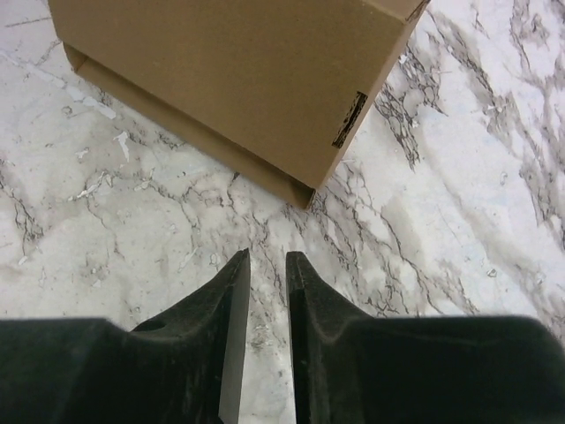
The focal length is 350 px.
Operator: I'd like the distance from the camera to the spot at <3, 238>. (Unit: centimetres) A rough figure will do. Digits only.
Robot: 21
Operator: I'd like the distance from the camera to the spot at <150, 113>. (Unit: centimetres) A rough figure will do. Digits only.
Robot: 22
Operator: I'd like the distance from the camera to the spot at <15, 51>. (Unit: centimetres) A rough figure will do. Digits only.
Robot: 22
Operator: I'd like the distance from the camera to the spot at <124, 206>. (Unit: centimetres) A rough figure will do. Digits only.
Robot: 22
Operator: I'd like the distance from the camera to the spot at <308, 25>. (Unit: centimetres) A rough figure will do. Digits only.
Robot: 13
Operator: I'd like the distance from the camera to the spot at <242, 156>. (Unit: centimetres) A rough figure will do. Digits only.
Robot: 22
